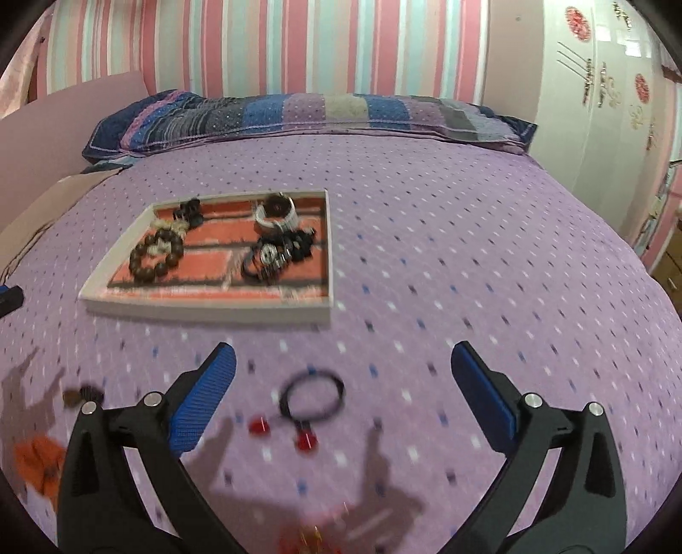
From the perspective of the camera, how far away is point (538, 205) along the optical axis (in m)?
0.510

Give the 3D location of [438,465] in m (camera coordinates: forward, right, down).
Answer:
(0.145, 0.072, 0.143)

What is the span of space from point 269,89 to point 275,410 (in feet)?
5.540

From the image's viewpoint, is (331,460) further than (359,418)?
No

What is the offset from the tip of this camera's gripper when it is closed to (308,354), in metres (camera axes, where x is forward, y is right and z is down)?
(0.097, -0.029, 0.037)

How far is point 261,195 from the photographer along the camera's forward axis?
40.5cm

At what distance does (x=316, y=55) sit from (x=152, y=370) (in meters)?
1.668

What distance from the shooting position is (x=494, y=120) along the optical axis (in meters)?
0.998

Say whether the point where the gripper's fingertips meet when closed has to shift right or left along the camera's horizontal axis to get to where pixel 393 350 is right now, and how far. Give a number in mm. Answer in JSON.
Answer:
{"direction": "right", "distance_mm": 48}

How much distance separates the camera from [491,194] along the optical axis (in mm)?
518

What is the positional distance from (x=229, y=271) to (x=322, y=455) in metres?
0.235

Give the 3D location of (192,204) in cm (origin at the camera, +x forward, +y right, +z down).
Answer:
(36.6, -23.8, -10.8)

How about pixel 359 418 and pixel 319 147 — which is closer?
pixel 359 418

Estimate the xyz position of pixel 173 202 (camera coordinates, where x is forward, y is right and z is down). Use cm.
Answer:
(39.3, -29.8, -12.3)

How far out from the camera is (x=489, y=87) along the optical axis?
1.142 metres

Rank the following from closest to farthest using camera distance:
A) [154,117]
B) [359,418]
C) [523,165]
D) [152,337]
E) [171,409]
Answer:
[171,409]
[359,418]
[152,337]
[523,165]
[154,117]

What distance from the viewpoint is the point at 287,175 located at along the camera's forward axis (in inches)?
21.01

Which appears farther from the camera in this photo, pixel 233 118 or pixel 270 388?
pixel 233 118

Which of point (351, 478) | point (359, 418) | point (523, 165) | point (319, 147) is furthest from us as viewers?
point (523, 165)

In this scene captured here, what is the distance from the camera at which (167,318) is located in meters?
0.232

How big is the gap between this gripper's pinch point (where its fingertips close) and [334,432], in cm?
9.2

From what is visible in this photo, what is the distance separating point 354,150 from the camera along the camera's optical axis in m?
0.727

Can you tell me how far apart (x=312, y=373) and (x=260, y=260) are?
0.506 ft

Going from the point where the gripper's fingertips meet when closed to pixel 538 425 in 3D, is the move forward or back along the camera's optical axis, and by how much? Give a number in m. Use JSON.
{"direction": "back", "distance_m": 0.080}

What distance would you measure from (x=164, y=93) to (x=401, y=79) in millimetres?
1465

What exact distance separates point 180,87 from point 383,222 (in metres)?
1.788

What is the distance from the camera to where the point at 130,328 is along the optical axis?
0.733 ft
